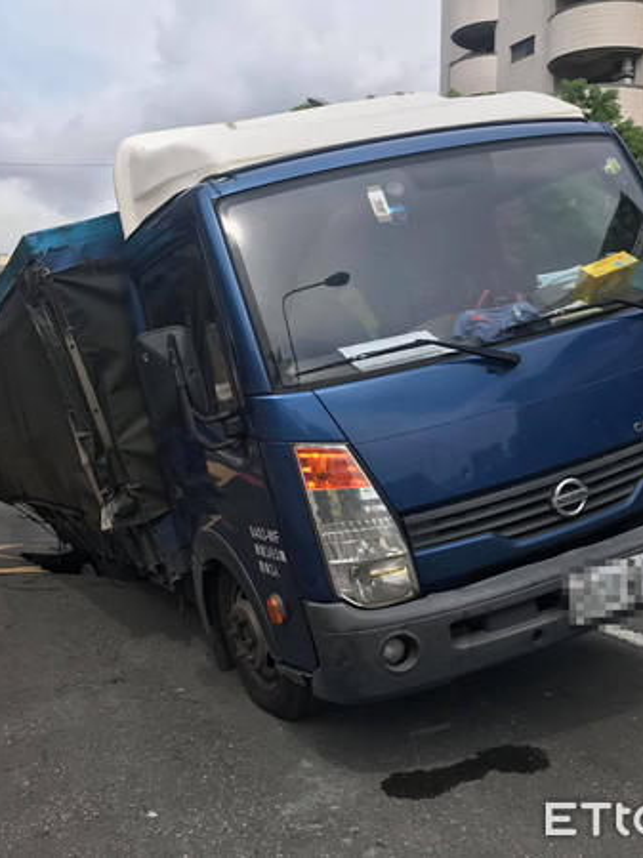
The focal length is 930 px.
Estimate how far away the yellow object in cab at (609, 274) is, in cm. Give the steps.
Edges: (571, 294), (638, 261)
Real span ~ 29.2 cm
Apparent span = sqrt((638 - 571)**2 + (294 - 261)**2) = 75 px
Depth = focal length * real span / apparent span = 930 * 29.2 / 75 = 362.1 cm
